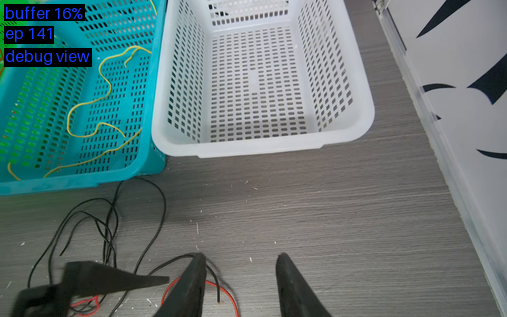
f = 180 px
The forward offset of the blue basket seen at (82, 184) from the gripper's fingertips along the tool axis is 0.112 m.
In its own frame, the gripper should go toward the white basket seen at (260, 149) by 0.017 m right and 0.009 m up.
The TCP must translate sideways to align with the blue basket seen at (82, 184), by 0.193 m left.
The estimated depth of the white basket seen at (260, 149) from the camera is 0.198 m.
